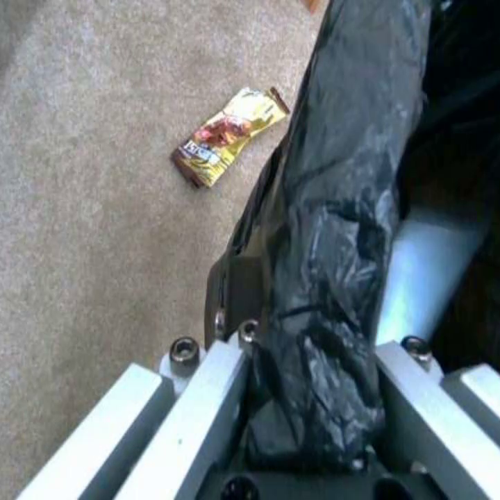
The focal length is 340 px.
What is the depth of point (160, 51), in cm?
54.6
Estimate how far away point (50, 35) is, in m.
0.482
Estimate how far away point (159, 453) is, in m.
0.064
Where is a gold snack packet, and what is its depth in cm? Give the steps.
Pixel: (210, 151)
Endpoints: (185, 175), (277, 92)
Apparent size = √((277 - 185)² + (175 - 92)²) = 124 px
True size ≈ 19.6 cm
Depth = focal length × true size / apparent size = 340 × 19.6 / 124 = 53.7 cm
